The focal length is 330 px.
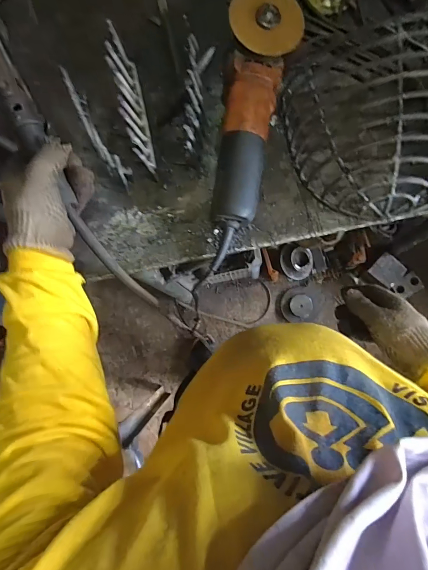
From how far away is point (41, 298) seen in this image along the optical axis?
342mm

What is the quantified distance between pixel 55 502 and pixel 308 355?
23.3 cm

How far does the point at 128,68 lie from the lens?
430 mm

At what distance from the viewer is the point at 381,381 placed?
0.302 m

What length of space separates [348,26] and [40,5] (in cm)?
47.6

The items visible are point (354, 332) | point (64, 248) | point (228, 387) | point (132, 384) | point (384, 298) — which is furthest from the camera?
point (132, 384)

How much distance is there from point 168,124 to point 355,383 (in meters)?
0.426

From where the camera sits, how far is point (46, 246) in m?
0.356

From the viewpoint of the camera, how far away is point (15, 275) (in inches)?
13.36

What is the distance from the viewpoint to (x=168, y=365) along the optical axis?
4.448 feet

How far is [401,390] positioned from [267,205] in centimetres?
28.1

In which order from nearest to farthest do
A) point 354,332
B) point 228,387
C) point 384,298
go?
point 228,387 → point 384,298 → point 354,332

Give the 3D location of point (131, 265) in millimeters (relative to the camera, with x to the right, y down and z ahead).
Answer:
(-113, -27, 462)

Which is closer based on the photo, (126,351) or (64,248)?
(64,248)

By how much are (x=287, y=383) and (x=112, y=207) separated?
346mm

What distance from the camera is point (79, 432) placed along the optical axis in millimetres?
310

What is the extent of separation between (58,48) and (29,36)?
56mm

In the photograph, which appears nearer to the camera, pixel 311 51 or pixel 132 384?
pixel 311 51

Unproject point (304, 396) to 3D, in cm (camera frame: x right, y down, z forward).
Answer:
(7.5, 9.2, 27.7)

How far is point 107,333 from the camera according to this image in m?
1.389

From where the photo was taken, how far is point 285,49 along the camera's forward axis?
1.328 ft

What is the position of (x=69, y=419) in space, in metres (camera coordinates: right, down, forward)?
(-0.135, 0.125, 0.311)

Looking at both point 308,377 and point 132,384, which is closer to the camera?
point 308,377
